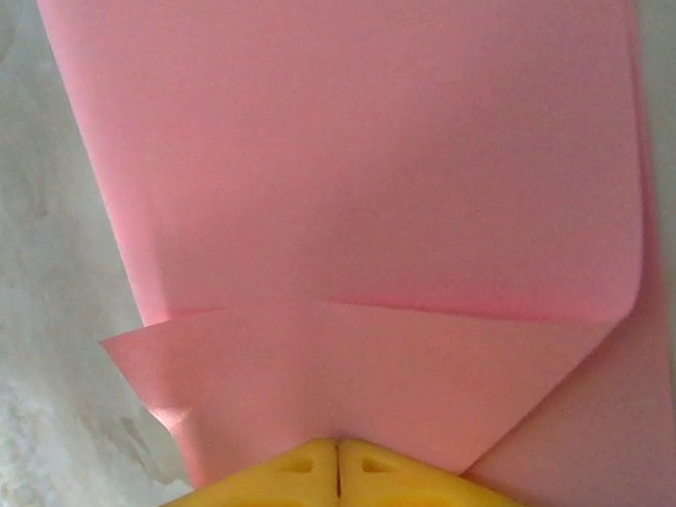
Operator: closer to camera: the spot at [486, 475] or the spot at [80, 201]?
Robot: The spot at [486, 475]
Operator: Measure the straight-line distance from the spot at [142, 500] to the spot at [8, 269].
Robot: Roughly 9.8 centimetres
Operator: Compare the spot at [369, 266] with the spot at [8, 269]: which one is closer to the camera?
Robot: The spot at [369, 266]
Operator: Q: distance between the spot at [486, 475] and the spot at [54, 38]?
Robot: Roughly 12.6 centimetres
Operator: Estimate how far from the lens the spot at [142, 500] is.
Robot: Roughly 16.8 centimetres
